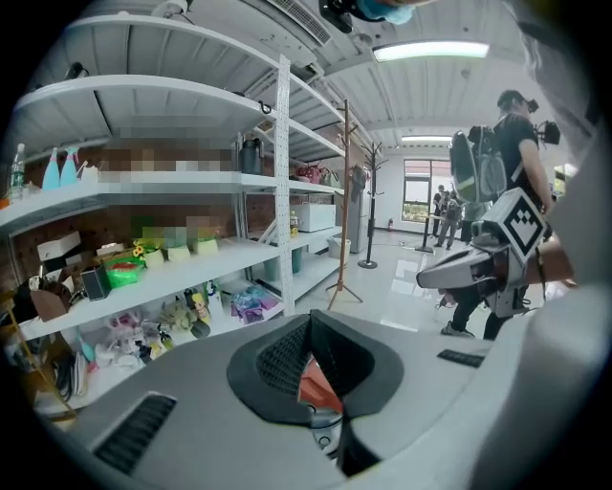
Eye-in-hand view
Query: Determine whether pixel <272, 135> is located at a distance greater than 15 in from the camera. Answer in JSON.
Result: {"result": true}
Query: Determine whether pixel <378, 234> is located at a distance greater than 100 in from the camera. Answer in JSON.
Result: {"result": true}
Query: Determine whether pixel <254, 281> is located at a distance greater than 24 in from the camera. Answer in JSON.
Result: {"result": true}
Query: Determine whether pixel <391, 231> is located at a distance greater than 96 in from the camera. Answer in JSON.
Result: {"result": true}
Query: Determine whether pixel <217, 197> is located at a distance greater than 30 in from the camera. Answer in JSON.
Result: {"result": true}
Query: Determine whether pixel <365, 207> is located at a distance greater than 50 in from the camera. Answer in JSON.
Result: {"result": true}
